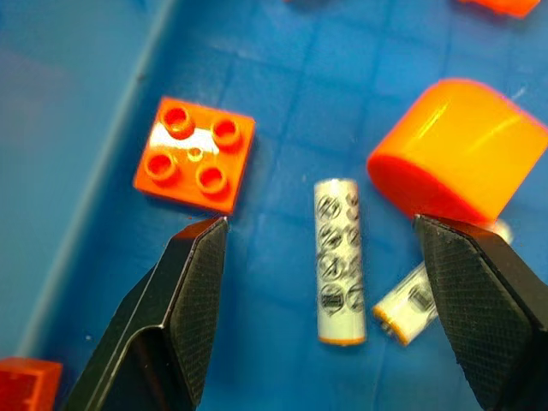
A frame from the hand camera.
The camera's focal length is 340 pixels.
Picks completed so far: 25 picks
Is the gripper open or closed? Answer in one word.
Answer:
Open
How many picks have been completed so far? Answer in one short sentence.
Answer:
So far, 25 picks have been completed.
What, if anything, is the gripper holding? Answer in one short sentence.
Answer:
The gripper isn't holding anything.
What's the depth of the surface at (x=524, y=244) in this frame?
Answer:
4.4 inches, roughly.
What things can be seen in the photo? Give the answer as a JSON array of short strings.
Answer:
["blue bin", "square orange brick with four studs", "rounded orange block", "white cylinders with printed symbols", "partly visible orange pieces at the edges", "black gripper fingers"]
Tell me the distance from the camera to the rounded orange brick at (x=459, y=150).
Answer:
Its depth is about 3.4 inches.
How far away from the viewer does the surface at (x=137, y=115) sit?
Answer:
Close to 4.4 inches.
